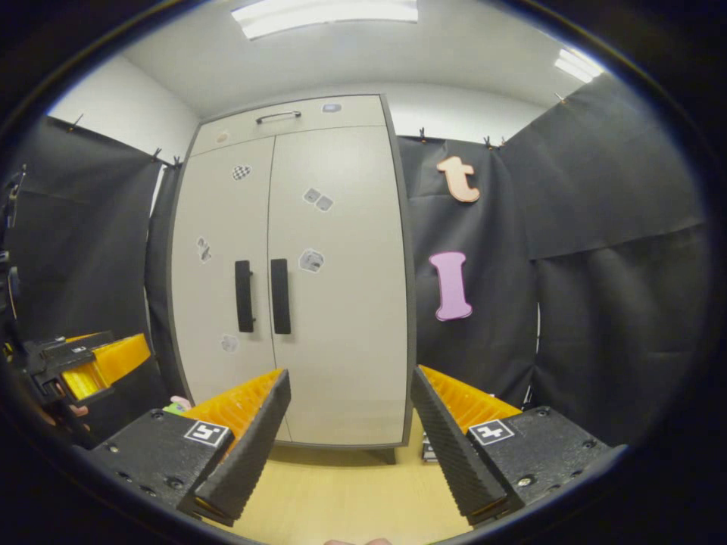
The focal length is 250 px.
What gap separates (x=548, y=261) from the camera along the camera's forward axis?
0.915 m

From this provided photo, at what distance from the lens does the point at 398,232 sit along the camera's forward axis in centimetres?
43.1

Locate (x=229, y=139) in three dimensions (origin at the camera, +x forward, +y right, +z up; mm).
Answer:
(459, -333, 390)

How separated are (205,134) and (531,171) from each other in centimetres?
138.6

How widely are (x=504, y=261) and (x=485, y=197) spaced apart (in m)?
0.365

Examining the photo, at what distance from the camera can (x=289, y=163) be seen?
449 millimetres

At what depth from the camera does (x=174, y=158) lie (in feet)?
3.491

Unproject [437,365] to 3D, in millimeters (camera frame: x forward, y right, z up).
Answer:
(984, 340, -473)

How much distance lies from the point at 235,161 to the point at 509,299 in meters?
1.210

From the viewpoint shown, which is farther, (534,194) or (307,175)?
(534,194)

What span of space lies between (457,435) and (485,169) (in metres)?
1.366

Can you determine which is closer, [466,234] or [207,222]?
[207,222]

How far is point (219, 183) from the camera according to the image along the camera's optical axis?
1.464 feet

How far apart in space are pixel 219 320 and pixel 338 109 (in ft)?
2.018

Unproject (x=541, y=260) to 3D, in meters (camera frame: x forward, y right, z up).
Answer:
(0.956, 0.881, 0.071)

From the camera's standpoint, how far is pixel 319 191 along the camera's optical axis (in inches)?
17.37

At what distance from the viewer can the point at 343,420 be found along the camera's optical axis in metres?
0.400

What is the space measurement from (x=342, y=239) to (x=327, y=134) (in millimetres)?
287

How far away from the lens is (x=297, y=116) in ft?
1.518

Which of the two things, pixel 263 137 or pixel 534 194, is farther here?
pixel 534 194

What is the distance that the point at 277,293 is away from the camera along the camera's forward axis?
410 millimetres
